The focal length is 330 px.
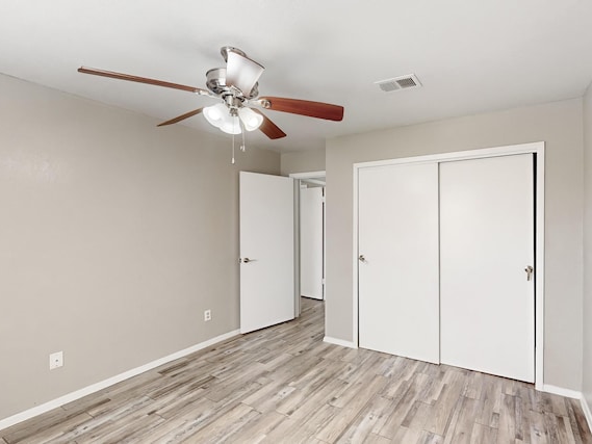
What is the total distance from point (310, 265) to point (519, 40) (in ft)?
15.3

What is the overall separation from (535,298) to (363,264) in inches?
61.6

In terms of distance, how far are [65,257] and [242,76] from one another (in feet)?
6.64

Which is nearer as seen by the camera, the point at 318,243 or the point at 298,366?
the point at 298,366

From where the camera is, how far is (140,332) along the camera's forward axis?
308 cm

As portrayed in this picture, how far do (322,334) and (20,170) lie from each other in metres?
3.29

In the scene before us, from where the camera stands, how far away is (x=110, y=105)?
284cm

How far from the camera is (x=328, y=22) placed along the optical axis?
1.61 meters

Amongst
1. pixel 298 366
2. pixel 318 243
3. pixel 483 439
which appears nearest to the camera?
pixel 483 439

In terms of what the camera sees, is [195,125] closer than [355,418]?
No

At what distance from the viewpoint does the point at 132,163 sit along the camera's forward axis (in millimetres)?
3021

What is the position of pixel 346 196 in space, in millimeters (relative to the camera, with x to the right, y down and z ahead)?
(576, -290, 3671)

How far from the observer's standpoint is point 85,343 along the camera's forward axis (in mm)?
2699

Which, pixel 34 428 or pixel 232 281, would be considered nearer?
pixel 34 428

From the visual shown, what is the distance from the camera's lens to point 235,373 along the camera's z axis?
3.03m

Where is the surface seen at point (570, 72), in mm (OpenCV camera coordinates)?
(1782, -970, 2066)

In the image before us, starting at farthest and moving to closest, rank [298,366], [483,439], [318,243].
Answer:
[318,243]
[298,366]
[483,439]

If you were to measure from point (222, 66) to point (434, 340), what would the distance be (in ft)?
9.88

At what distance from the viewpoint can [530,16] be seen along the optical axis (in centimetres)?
151

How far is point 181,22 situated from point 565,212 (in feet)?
9.78

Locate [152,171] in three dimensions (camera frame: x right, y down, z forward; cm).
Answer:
(-135, -48, 318)

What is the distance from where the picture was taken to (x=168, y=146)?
3.31m

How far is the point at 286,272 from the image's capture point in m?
4.45
